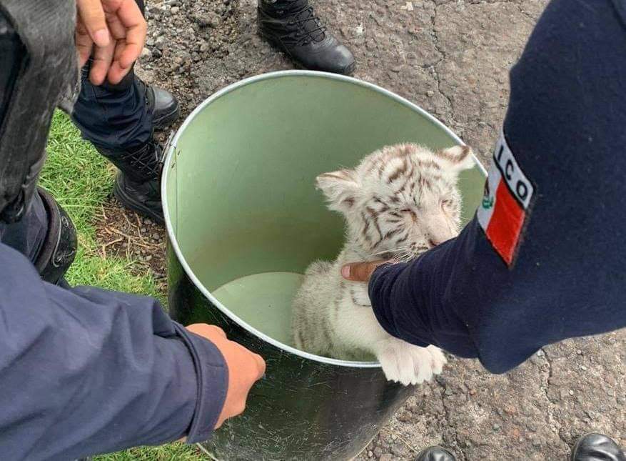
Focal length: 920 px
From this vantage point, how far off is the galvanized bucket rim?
Approximately 1.52 m.
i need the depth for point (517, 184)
Approximately 1.16 m.
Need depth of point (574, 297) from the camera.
Approximately 1.18 m.
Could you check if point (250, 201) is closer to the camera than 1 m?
No.
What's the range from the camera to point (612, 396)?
Approximately 2.15 m.
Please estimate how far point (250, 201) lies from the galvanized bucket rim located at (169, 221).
Approximately 0.57 m.
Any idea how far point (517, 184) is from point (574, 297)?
Approximately 0.16 m.
